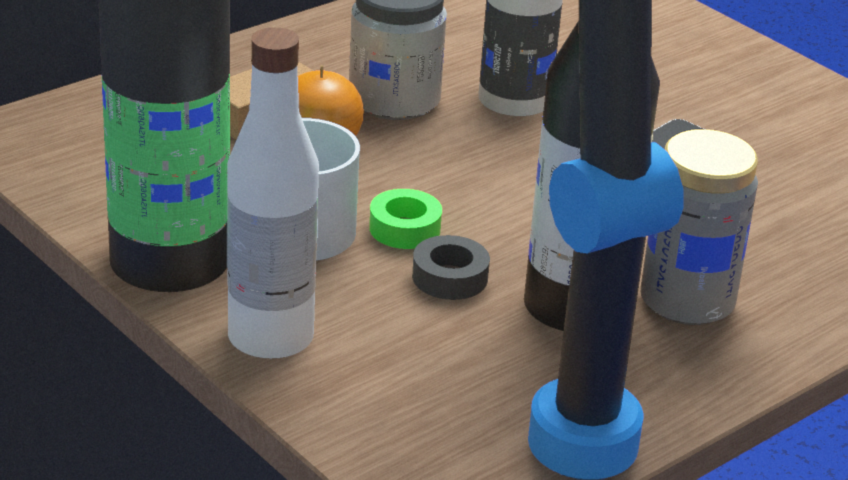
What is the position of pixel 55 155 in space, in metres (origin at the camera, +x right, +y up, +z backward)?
(-0.293, 0.067, -1.507)

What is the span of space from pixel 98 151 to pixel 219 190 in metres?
0.214

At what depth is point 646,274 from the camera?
4.475 feet

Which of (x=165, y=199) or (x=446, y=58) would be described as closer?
(x=165, y=199)

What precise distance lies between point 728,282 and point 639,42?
1.034 feet

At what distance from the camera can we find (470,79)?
1.650m

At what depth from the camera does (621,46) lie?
42.32 inches

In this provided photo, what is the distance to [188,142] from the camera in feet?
4.252

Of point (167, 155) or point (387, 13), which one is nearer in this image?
point (167, 155)

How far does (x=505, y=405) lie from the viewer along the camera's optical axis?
127.4cm

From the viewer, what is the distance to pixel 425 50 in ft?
5.081

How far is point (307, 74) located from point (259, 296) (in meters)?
0.293

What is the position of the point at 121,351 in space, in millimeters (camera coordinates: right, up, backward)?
(-328, -121, -2059)

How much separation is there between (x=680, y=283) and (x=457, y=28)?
1.555 ft

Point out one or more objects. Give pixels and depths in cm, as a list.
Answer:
- jar (705, 231): 131.1 cm

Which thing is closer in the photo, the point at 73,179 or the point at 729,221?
the point at 729,221

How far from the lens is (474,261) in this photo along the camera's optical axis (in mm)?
1381

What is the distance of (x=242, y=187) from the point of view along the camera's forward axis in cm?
123.3
